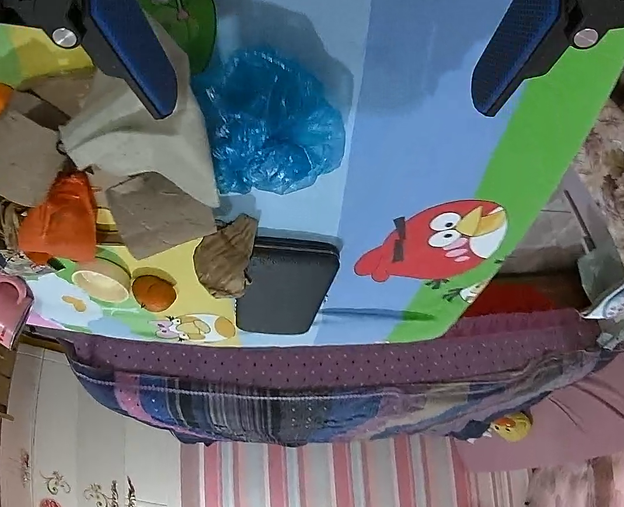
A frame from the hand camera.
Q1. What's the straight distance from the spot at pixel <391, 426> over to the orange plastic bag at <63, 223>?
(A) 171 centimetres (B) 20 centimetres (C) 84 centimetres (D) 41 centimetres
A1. A

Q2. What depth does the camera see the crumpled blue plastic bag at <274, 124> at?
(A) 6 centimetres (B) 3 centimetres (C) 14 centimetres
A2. C

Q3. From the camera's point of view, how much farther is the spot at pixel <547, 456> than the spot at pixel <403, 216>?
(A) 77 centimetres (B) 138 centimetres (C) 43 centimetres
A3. B

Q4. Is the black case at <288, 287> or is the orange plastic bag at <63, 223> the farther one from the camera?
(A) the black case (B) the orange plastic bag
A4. A

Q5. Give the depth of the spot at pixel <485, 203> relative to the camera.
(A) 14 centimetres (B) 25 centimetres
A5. B

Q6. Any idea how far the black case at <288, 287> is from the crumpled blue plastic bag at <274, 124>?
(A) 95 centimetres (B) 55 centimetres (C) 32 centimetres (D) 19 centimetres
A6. D

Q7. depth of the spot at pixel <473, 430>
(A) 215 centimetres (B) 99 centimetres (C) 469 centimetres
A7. A

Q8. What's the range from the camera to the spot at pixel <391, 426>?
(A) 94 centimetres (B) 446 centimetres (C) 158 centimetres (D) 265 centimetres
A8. C

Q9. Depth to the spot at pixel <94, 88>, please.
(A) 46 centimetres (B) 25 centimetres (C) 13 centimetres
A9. C

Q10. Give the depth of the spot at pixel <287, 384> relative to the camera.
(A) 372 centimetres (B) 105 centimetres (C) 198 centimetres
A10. B

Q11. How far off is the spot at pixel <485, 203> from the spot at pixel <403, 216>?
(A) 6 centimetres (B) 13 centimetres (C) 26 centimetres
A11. A

